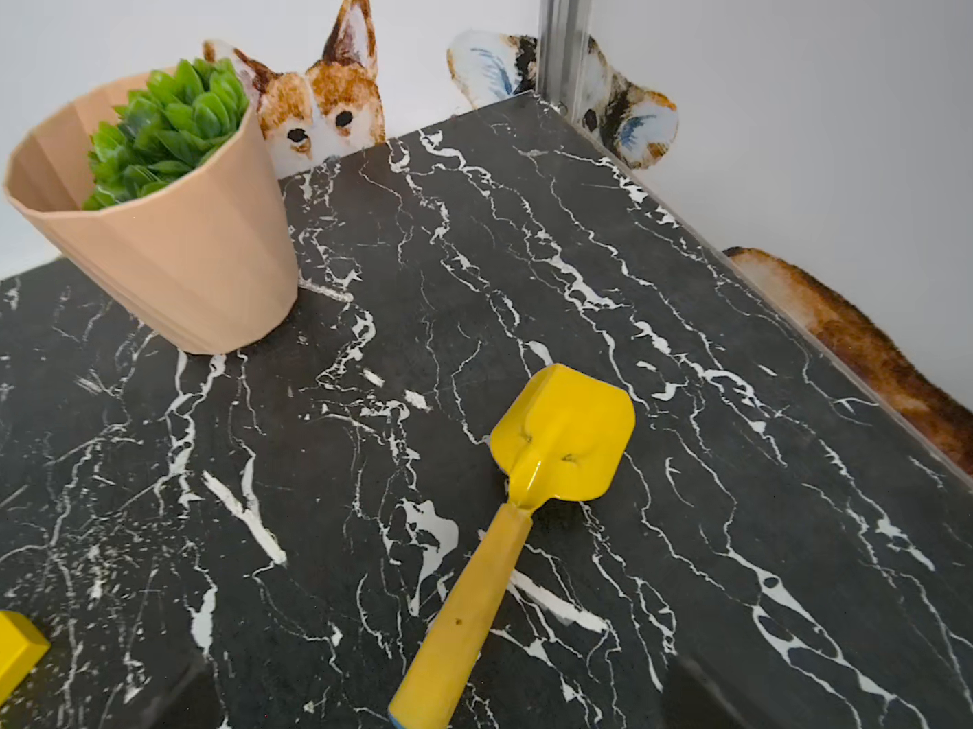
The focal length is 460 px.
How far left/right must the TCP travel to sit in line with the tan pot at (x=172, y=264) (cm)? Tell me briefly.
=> Approximately 14.8 cm to the left.
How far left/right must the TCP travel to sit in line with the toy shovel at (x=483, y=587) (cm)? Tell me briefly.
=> Approximately 1.7 cm to the right.
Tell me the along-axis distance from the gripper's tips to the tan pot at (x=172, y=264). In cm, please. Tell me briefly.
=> Still 19.3 cm.
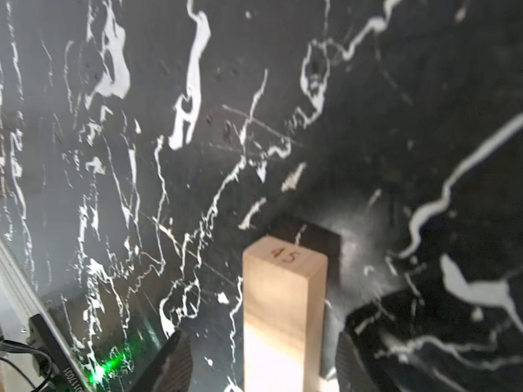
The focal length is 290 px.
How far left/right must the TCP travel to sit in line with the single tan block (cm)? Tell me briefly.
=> Approximately 0.5 cm to the right.
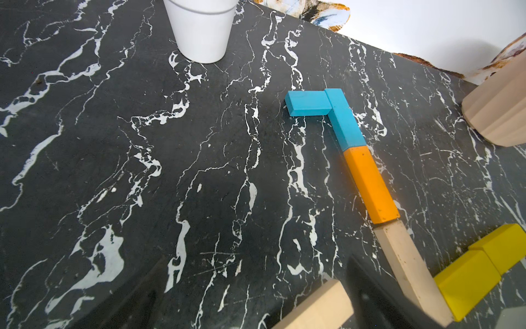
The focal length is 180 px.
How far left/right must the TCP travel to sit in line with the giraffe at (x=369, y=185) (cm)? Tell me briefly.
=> Approximately 13.0 cm to the right.
